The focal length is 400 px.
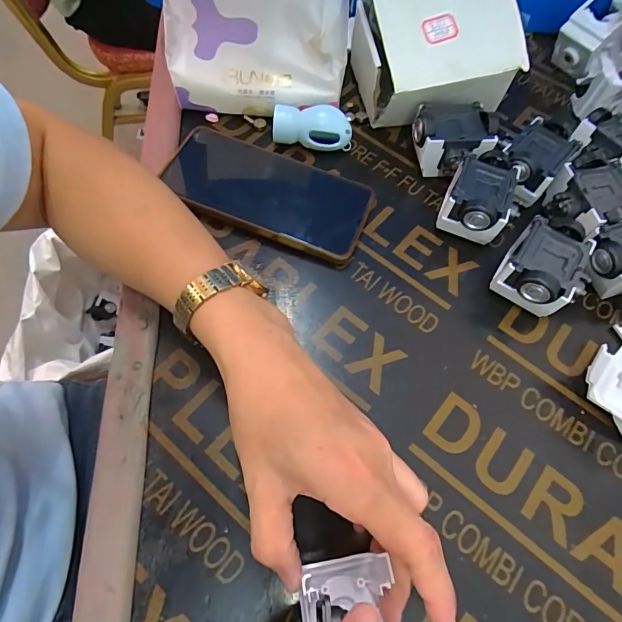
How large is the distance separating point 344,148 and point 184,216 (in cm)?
17.2

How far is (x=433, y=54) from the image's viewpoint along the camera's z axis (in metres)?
0.32

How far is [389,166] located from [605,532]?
0.984 ft

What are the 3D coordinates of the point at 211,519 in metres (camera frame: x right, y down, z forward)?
(-0.057, 0.119, 0.228)

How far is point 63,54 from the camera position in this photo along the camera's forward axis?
85.3 centimetres

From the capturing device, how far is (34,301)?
58.2 cm

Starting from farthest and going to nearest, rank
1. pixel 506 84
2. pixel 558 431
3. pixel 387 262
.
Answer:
pixel 506 84, pixel 387 262, pixel 558 431

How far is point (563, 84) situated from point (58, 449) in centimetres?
61.6

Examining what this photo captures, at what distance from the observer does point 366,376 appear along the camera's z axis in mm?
269

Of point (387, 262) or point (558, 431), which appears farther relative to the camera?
point (387, 262)

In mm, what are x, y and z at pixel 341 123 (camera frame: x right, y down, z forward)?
(26, -157, 335)

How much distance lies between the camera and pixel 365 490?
0.552 ft

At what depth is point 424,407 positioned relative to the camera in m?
0.26

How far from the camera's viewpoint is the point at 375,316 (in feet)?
0.94

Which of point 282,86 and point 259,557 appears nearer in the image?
point 259,557

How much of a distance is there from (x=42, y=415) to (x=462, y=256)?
1.351 ft

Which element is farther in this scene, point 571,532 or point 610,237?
point 610,237

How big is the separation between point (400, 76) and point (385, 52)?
26 millimetres

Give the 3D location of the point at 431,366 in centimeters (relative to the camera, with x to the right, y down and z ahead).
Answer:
(8.2, 3.8, 27.3)

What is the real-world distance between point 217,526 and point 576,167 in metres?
0.35

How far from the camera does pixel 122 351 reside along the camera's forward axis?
264mm

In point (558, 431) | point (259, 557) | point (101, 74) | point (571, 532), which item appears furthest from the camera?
point (101, 74)

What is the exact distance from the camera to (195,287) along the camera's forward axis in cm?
21.4
